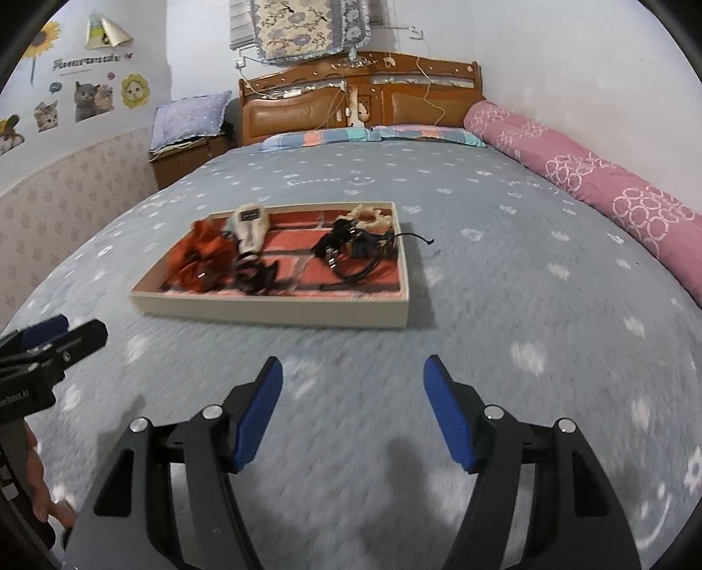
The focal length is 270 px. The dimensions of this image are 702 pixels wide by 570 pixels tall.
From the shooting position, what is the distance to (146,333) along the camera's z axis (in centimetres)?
24.8

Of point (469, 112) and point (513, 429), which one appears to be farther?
point (469, 112)

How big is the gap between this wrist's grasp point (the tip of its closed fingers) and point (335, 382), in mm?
83

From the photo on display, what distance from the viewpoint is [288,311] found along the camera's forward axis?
0.780 ft

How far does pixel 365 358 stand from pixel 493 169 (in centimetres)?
85.0

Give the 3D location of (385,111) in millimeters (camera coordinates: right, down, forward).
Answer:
(229, -1192, 1536)

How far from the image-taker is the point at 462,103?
141.0cm

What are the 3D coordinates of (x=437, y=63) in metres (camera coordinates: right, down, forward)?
(0.611, -1.610, 1.367)

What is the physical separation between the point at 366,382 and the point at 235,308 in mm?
140

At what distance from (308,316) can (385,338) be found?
0.072 metres

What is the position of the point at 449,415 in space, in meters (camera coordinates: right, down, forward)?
(0.034, 0.044, 0.083)

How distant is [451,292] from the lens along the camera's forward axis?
276 millimetres

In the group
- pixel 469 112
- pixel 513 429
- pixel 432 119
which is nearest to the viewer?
pixel 513 429

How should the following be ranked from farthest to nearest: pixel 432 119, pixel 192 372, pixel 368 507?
1. pixel 432 119
2. pixel 192 372
3. pixel 368 507

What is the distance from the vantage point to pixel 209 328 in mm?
253

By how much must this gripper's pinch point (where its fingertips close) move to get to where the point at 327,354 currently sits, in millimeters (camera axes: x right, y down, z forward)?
(-22, 20, 95)

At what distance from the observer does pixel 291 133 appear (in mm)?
1457

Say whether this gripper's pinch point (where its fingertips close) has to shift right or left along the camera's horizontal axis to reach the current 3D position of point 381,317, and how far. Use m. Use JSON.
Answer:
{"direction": "right", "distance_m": 0.024}

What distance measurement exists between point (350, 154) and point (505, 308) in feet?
3.142

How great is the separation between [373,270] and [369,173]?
0.502 metres

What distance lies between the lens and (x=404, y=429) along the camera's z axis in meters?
0.164

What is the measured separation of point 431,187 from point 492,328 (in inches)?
17.84

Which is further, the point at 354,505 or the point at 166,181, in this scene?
the point at 166,181

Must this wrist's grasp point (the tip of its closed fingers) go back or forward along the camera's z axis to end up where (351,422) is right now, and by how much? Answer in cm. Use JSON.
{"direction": "forward", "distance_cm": 4.4}

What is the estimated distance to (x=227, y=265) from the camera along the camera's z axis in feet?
1.058

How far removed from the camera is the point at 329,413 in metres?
0.180
